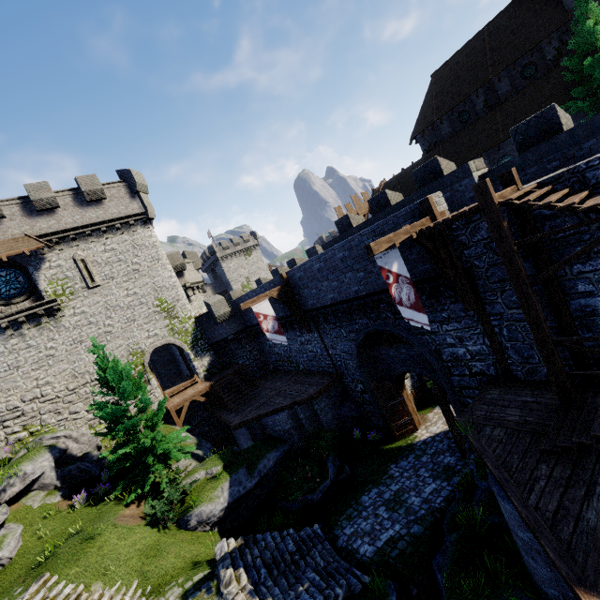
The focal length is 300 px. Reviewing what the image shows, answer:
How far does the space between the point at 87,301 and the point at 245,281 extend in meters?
41.8

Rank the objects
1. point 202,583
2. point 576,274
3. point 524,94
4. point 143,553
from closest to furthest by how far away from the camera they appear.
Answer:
point 576,274
point 202,583
point 143,553
point 524,94

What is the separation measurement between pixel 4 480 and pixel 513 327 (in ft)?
70.0

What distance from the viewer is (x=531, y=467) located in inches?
280

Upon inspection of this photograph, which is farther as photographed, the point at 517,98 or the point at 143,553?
the point at 517,98

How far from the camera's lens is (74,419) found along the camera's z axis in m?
19.4

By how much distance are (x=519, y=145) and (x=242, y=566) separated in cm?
1730

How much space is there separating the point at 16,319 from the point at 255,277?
1824 inches

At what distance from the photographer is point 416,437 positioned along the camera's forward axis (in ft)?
52.6

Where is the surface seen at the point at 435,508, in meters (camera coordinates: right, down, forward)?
(5.13, 7.90, 11.37)

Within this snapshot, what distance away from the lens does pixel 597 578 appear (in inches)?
188

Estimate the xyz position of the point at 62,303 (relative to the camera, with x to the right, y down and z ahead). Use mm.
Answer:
(-16376, 226, 20672)

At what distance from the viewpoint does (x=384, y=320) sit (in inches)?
551

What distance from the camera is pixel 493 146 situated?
28234 millimetres

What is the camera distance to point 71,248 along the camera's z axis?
2150 cm

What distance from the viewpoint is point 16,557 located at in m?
11.4

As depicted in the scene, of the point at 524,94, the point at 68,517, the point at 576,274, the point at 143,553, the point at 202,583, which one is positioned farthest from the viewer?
the point at 524,94

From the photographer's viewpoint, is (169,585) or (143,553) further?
(143,553)

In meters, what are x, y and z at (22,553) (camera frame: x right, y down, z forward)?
(-10.62, 9.72, 11.50)

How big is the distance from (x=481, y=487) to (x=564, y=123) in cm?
1247

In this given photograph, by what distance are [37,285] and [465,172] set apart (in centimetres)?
2572

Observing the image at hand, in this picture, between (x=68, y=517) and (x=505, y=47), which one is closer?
(x=68, y=517)

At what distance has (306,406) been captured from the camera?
17.6 metres
